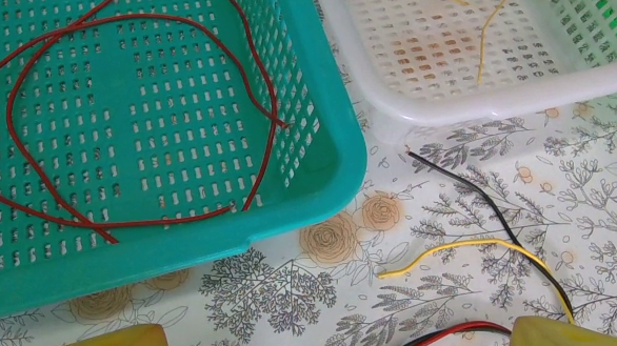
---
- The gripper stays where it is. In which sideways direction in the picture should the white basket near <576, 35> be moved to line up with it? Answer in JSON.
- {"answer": "left"}
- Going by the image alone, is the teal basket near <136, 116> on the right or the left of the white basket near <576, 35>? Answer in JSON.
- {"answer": "left"}
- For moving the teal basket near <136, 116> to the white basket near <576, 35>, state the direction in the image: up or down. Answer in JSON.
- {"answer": "up"}
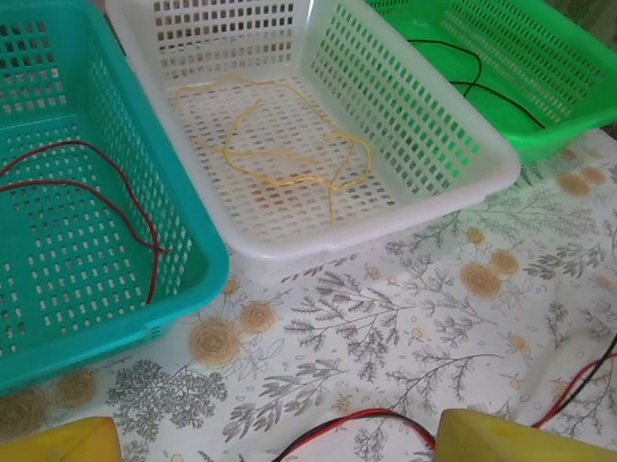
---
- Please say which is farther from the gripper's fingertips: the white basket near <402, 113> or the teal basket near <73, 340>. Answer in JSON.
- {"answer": "white basket"}
